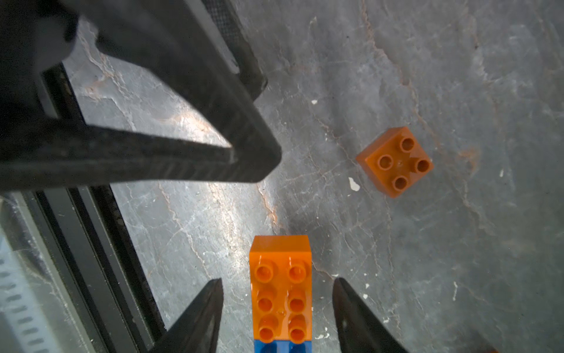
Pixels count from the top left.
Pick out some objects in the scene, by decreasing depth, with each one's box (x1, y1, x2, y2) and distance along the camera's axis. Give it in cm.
orange toy brick: [356, 127, 434, 198], 12.7 cm
orange toy brick: [249, 235, 312, 344], 10.0 cm

